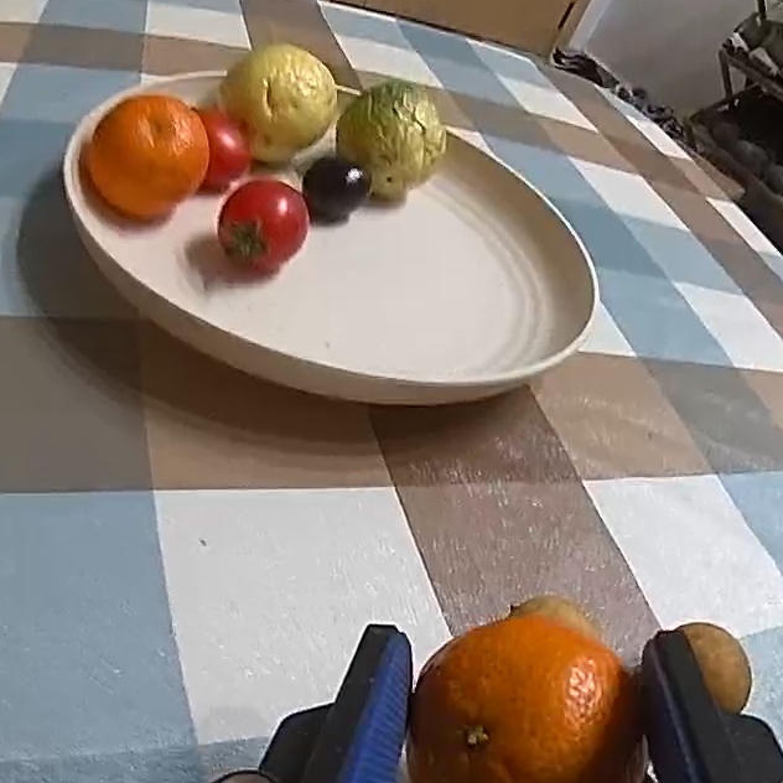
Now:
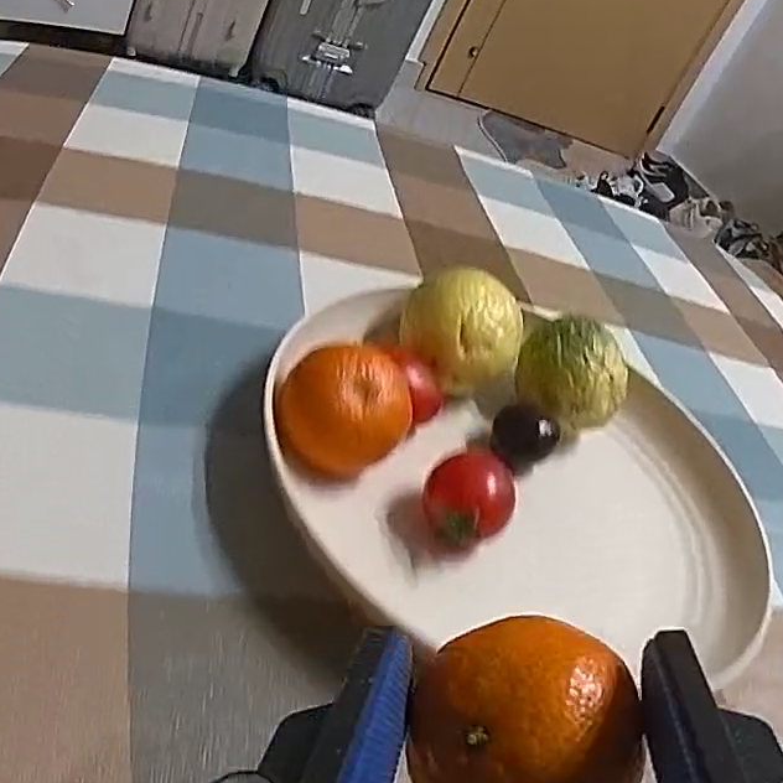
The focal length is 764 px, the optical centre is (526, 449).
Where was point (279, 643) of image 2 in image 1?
[62, 352]
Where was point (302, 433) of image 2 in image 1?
[102, 174]
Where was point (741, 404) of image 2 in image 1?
[598, 195]
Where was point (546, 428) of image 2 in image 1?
[356, 175]
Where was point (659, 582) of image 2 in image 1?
[485, 319]
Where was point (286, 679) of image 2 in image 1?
[63, 380]
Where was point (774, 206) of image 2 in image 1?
[688, 90]
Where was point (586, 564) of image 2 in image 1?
[397, 297]
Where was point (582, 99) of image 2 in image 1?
[490, 0]
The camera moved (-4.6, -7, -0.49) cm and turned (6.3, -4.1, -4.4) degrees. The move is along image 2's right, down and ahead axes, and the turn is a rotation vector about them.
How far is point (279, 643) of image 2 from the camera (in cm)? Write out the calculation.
Match in image 1: (62, 352)
Lens distortion: too large to triangulate
Estimated depth ~ 20.0 cm
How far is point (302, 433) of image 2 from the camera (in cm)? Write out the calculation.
Match in image 1: (102, 174)
Lens distortion: too large to triangulate
Estimated depth ~ 23.3 cm
